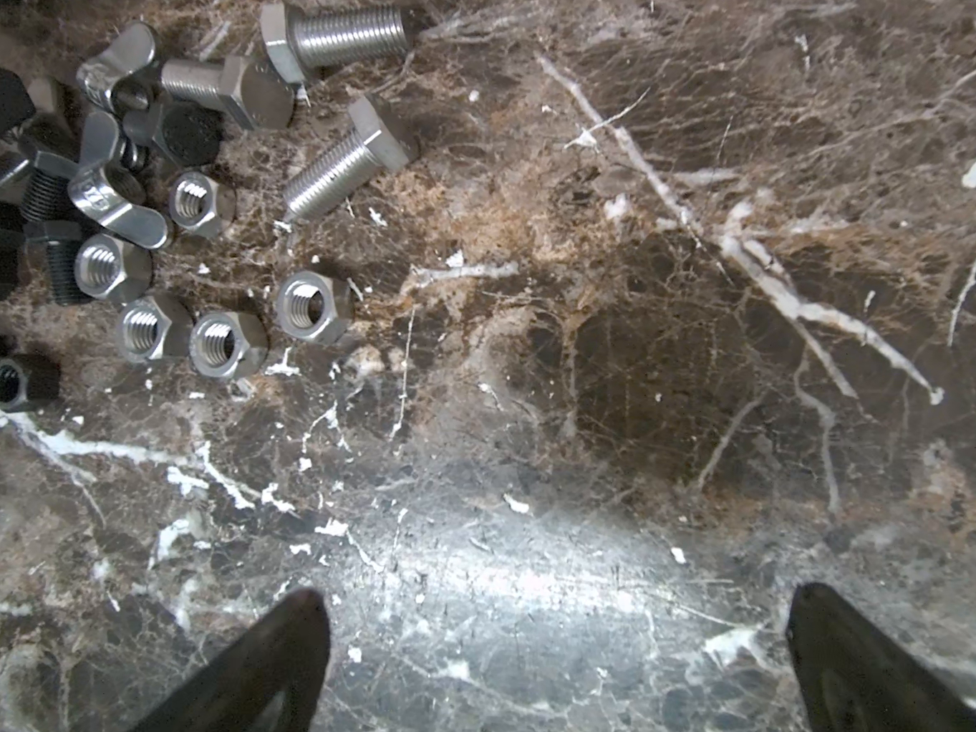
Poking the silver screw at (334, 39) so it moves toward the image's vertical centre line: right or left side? Left
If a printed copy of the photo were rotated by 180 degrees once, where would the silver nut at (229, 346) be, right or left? Right
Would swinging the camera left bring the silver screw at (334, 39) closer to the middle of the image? Yes
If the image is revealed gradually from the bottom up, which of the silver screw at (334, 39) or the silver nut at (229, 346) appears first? The silver nut
